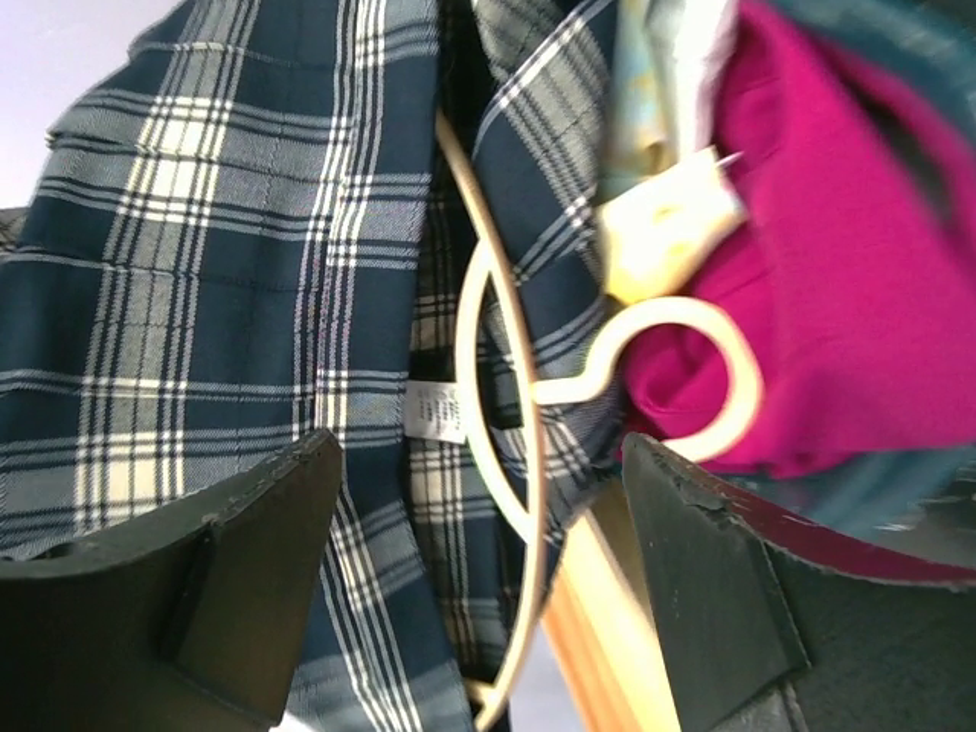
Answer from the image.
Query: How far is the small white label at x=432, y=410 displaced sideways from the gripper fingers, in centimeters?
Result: 2.7 centimeters left
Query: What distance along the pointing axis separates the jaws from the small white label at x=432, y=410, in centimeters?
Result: 9.3 centimeters
